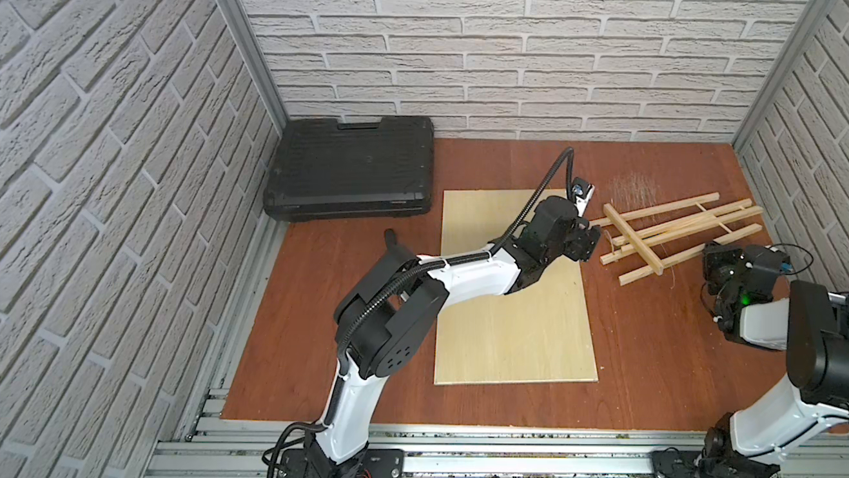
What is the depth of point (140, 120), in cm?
71.9
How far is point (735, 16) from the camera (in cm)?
99.2
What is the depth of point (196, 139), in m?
0.87
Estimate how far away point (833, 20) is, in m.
0.93
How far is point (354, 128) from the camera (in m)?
1.17
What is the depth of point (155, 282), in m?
0.76
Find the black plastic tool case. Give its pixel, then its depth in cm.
(325, 170), 107.3 cm
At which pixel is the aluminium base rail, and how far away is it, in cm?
(523, 460), 78.6 cm
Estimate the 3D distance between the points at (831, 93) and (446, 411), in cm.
96.4
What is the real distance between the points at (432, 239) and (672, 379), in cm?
55.2
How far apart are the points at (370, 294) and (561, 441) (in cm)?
50.1
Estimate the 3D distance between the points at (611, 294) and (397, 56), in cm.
71.0
